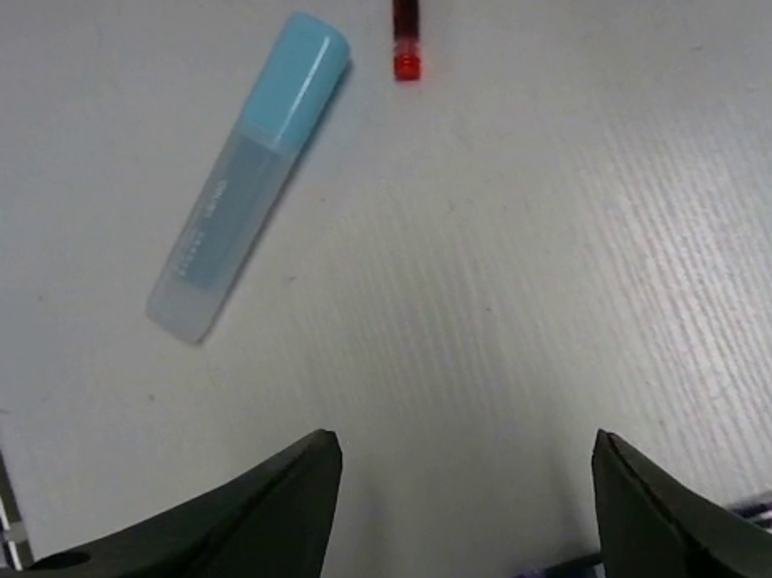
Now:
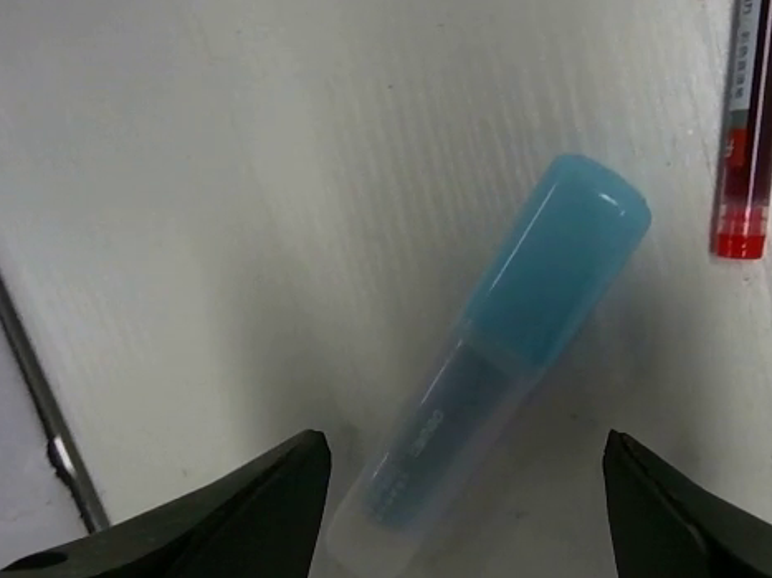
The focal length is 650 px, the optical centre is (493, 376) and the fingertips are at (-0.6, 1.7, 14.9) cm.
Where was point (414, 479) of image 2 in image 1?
[209, 236]
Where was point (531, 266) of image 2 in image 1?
[278, 78]
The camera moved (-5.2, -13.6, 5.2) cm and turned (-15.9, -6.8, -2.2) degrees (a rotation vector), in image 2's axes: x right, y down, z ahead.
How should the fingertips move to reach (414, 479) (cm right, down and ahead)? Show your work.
Match in image 1: (209, 236)
Lens distortion: small
With the camera's turn undone = (209, 236) rotated by (15.9, 6.8, 2.2) degrees = (282, 31)
Disparity in y = 31 - 479 = -448 px
Pixels from centre = 31 - 376 = -345 px
Depth = (focal length * move down - pixels from centre * move ahead) / disparity = (650 * (-13.6) - (-345) * 5.2) / (-448) = (-8840 - (-1794)) / (-448) = -7046 / (-448) = 15.7 cm
Right of the camera = (x - centre x) * depth / focal length = (414 - 493) * 15.7 / 650 = -1.9 cm
Down from the camera = (y - centre y) * depth / focal length = (479 - 376) * 15.7 / 650 = 2.5 cm
Offset = (right, down, depth) - fingertips = (-1.9, 2.5, 15.7) - (-0.6, 1.7, 14.9) = (-1.3, 0.8, 0.8) cm
Between the fingers? maybe
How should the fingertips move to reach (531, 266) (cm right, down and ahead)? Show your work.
Match in image 1: (278, 78)
Lens distortion: small
With the camera's turn undone = (278, 78) rotated by (15.9, 6.8, 2.2) degrees = (346, -172)
Disparity in y = -172 - 266 = -438 px
Pixels from centre = -172 - 376 = -548 px
Depth = (focal length * move down - pixels from centre * move ahead) / disparity = (650 * (-13.6) - (-548) * 5.2) / (-438) = (-8840 - (-2849.6)) / (-438) = -5990.4 / (-438) = 13.7 cm
Right of the camera = (x - centre x) * depth / focal length = (531 - 493) * 13.7 / 650 = 0.8 cm
Down from the camera = (y - centre y) * depth / focal length = (266 - 376) * 13.7 / 650 = -2.3 cm
Offset = (right, down, depth) - fingertips = (0.8, -2.3, 13.7) - (-0.6, 1.7, 14.9) = (1.4, -4.0, -1.2) cm
Between the fingers? no
